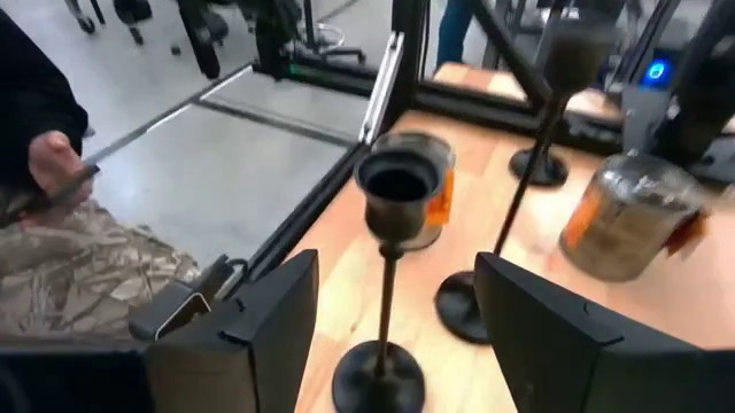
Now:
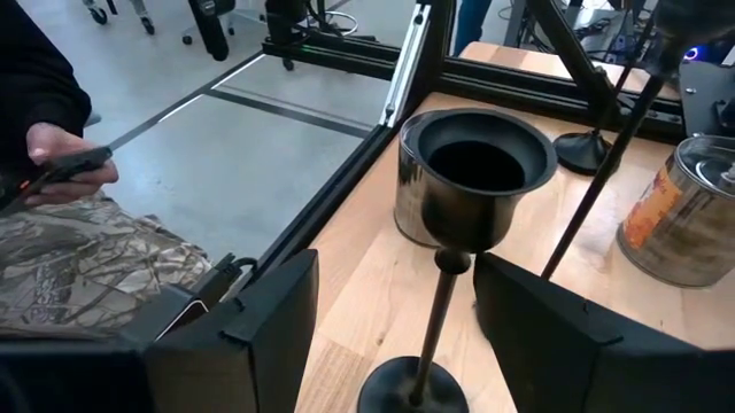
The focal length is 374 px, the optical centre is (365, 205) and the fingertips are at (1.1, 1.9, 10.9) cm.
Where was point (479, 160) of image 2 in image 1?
[402, 181]
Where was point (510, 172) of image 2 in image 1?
[419, 189]
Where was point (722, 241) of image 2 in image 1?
[635, 242]
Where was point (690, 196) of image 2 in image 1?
[608, 206]
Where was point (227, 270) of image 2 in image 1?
[222, 269]
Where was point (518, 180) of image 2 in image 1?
[421, 193]
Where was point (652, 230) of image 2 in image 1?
[583, 233]
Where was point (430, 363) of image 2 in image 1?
[388, 341]
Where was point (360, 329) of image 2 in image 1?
[335, 319]
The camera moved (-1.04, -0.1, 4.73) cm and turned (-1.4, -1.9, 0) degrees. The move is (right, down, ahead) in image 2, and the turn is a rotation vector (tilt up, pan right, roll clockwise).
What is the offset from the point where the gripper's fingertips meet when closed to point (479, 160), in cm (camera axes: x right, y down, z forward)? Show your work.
Same point in image 1: (402, 181)
Lens distortion: small
With the camera's turn undone = (402, 181) rotated by (1.4, 1.9, 0) degrees = (415, 172)
Parallax in x = 415 - 479 = -64 px
Pixels from centre = 415 - 365 = 50 px
Depth = (focal length × move right - pixels from centre × move ahead) / parallax = (374 × (-1.04) - 50 × 4.73) / (-64) = (-388.96 - 236.5) / (-64) = -625.46 / (-64) = 9.8 cm
Right of the camera = (x - centre x) × depth / focal length = (479 - 365) × 9.8 / 374 = 3.0 cm
Down from the camera = (y - centre y) × depth / focal length = (160 - 205) × 9.8 / 374 = -1.2 cm
Offset = (right, down, depth) - fingertips = (3.0, -1.2, 9.8) - (1.1, 1.9, 10.9) = (1.9, -3.1, -1.1) cm
Would closing now pinch that exact spot? no
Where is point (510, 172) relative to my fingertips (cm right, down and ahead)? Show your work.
Same point in image 1: (419, 189)
Lens distortion: small
With the camera's turn undone = (419, 189) rotated by (1.4, 1.9, 0) degrees = (432, 180)
Parallax in x = 432 - 510 = -78 px
Pixels from centre = 432 - 365 = 67 px
Depth = (focal length × move right - pixels from centre × move ahead) / parallax = (374 × (-1.04) - 67 × 4.73) / (-78) = (-388.96 - 316.91) / (-78) = -705.87 / (-78) = 9.0 cm
Right of the camera = (x - centre x) × depth / focal length = (510 - 365) × 9.0 / 374 = 3.5 cm
Down from the camera = (y - centre y) × depth / focal length = (172 - 205) × 9.0 / 374 = -0.8 cm
Offset = (right, down, depth) - fingertips = (3.5, -0.8, 9.0) - (1.1, 1.9, 10.9) = (2.4, -2.7, -1.9) cm
Would closing now pinch that exact spot? no
